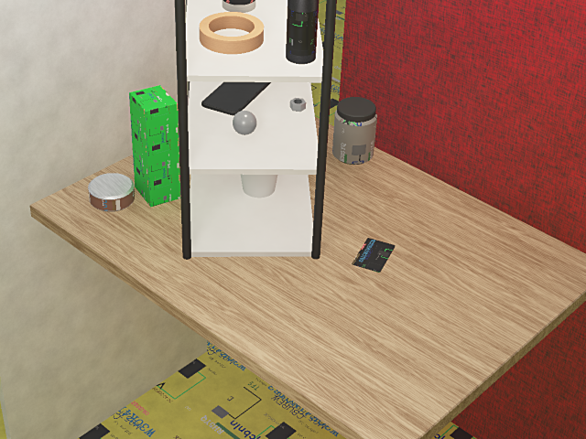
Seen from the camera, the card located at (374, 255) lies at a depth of one hundred ninety-three centimetres.
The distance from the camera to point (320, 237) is one hundred eighty-nine centimetres.
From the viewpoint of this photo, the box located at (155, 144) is one hundred ninety-five centimetres away.
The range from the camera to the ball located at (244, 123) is one hundred eighty-six centimetres.
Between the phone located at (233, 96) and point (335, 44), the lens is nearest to the phone located at (233, 96).
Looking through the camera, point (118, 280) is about two hundred sixty-three centimetres away.
